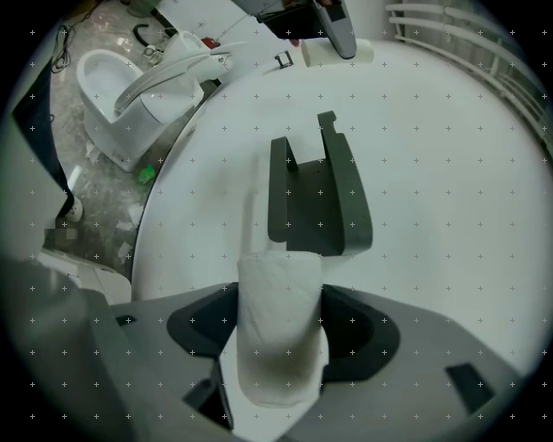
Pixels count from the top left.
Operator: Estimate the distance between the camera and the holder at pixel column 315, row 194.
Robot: about 7.4 in
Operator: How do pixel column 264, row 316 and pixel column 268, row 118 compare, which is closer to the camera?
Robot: pixel column 264, row 316
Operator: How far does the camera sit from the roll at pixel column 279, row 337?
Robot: about 2.6 in
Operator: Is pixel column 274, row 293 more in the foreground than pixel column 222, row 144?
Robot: yes
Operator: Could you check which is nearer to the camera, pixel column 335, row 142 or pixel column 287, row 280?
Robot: pixel column 287, row 280
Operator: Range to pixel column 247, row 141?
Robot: about 13.1 in
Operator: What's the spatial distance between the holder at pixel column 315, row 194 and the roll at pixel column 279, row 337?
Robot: about 6.9 in
